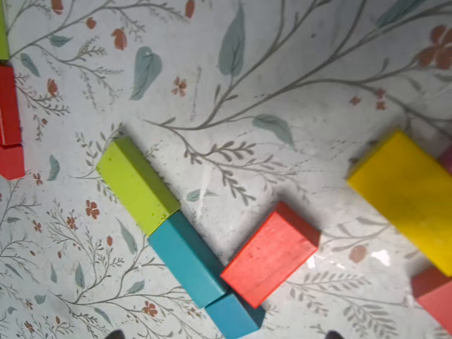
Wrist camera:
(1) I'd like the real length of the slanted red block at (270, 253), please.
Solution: 6.1 cm
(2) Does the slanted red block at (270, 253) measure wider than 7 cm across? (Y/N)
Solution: N
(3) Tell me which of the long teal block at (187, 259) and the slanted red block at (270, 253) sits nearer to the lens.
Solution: the slanted red block
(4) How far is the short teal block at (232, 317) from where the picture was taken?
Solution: 17.6 cm
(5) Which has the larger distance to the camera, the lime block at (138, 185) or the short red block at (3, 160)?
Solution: the short red block
